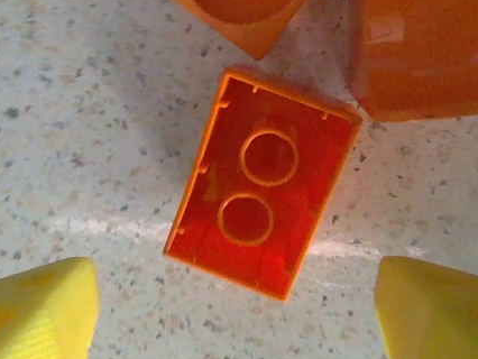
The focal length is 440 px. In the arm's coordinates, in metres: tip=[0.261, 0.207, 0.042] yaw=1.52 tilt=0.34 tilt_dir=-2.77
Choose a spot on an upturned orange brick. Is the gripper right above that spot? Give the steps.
Upturned orange brick: pixel (260, 182)
Spot straight below the gripper: (242, 254)
Gap right in the image ≈ 0.004 m
Gap up in the image ≈ 0.018 m
Image right, in the arm's axes = (cos(yaw), sin(yaw)) = (cos(1.52), sin(1.52)) = (0.051, 0.999)
Image up, in the arm's axes = (-sin(yaw), cos(yaw)) = (-0.999, 0.051)
Move = gap right * image right + gap up * image up = 0.004 * (0.051, 0.999) + 0.018 * (-0.999, 0.051) = (-0.018, 0.005) m
Target = tip + move = (0.261, 0.207) + (-0.018, 0.005) = (0.243, 0.212) m
Length of the move = sqrt((-0.018)^2 + 0.005^2) = 0.019 m
Lined up (within 0.02 m)? 0.019 < 0.02, so yes
